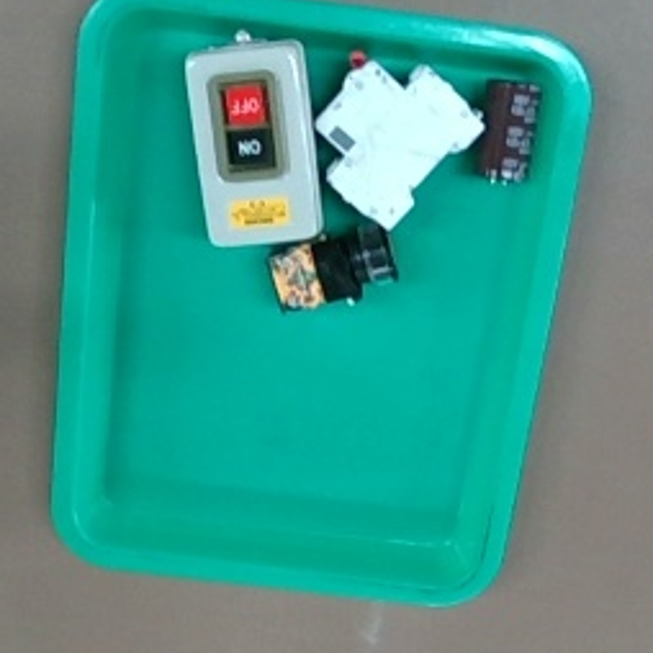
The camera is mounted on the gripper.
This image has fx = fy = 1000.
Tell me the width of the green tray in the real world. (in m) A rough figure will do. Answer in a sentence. I'd say 0.27 m.
